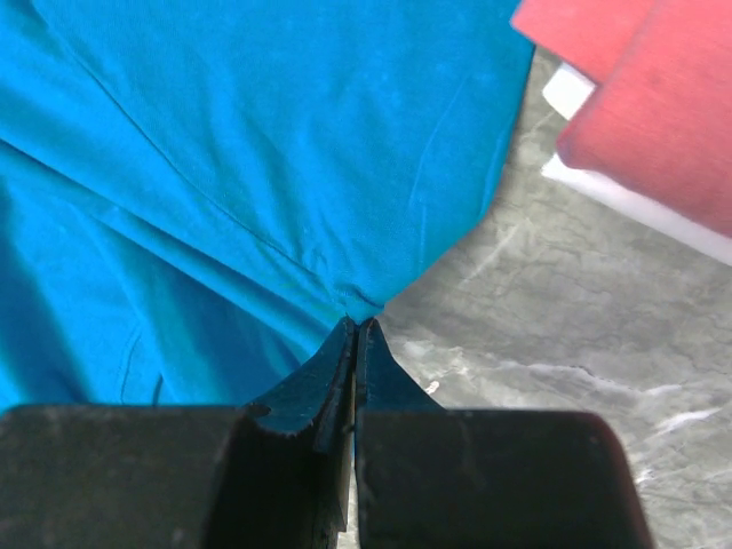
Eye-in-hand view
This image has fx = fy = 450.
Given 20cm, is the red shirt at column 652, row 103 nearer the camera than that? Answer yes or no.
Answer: yes
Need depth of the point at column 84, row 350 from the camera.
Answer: 22.1cm
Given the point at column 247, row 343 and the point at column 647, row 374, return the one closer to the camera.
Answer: the point at column 647, row 374
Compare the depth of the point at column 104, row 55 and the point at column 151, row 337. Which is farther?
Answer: the point at column 151, row 337
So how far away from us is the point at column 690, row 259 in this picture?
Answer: 13.8cm
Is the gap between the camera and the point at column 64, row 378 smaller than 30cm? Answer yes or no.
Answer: yes
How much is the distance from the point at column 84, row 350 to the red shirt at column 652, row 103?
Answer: 25.0cm
